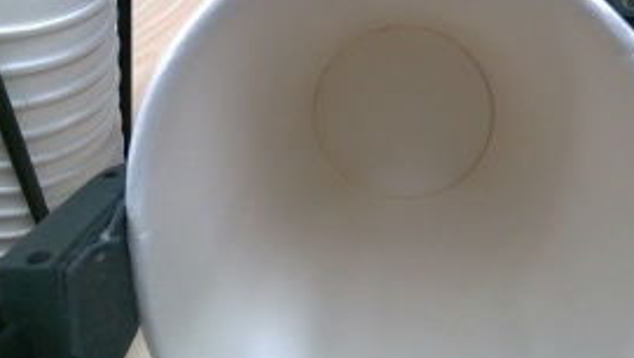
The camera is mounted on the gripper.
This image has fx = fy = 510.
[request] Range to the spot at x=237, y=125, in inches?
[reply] 4 in
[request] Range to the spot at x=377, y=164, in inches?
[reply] 6 in
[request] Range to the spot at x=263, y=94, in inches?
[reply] 4 in
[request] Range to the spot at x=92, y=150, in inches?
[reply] 9 in
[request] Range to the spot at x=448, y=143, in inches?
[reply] 5 in
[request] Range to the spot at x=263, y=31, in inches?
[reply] 3 in
